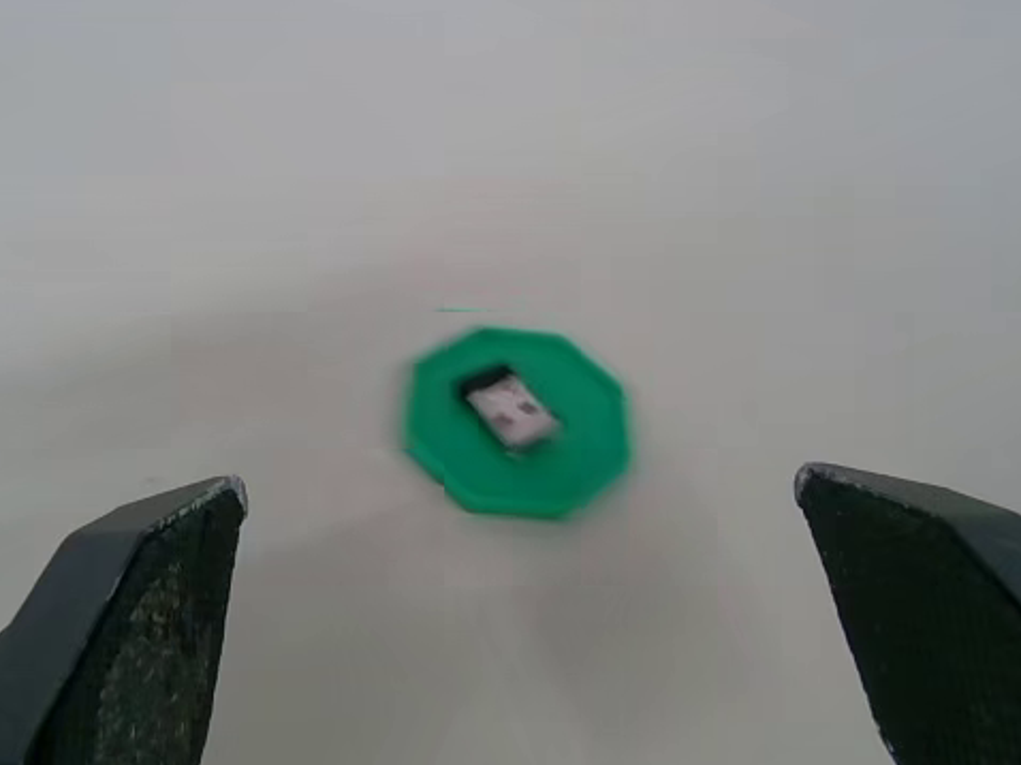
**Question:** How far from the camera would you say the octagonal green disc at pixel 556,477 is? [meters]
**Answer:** 0.167 m

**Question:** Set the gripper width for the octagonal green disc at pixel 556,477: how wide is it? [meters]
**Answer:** 0.047 m

